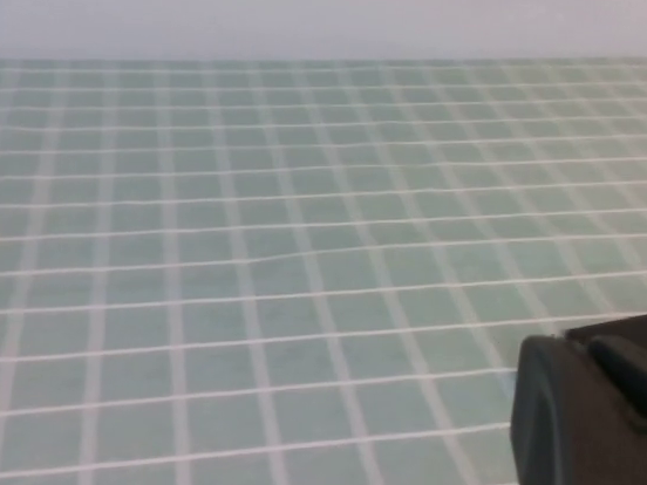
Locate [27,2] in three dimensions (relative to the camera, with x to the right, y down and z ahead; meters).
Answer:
(-0.283, -0.229, 0.675)

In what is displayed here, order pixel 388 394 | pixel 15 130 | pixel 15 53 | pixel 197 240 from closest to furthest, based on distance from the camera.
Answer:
pixel 388 394, pixel 197 240, pixel 15 130, pixel 15 53

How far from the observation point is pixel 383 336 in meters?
0.438

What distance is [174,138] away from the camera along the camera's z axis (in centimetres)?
61.8

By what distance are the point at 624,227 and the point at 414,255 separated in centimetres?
17.1

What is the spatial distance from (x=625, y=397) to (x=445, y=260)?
414mm

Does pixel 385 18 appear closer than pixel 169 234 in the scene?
No

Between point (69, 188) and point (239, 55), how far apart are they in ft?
0.909

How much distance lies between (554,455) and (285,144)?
55.0 centimetres

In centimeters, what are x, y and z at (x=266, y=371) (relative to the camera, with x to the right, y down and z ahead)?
(-3.3, 7.5, 40.9)

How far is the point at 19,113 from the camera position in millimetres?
633

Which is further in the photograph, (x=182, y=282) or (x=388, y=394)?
(x=182, y=282)

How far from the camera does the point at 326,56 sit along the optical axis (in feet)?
2.512

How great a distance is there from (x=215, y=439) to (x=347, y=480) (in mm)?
72

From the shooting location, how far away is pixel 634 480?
7.3cm

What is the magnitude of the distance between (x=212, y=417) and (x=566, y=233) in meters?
0.305

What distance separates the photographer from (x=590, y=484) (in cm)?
7.2

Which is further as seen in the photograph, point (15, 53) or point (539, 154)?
point (15, 53)

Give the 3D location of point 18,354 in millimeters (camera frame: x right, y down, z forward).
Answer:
(-176, 65, 408)

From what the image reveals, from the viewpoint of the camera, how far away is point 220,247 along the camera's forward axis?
0.499 m

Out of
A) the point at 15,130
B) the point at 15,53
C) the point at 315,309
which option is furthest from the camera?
the point at 15,53

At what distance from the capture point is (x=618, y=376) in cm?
9.7

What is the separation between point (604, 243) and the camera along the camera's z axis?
0.531m
